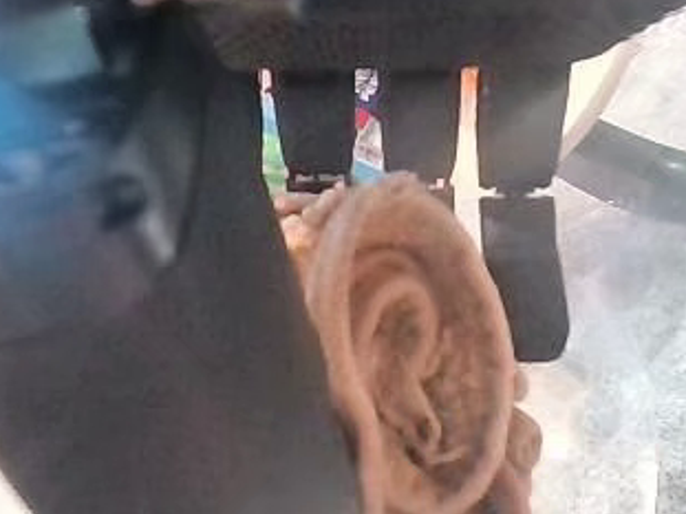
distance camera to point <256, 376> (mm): 69
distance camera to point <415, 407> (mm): 95
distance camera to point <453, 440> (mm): 96
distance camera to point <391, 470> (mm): 90
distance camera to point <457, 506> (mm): 93
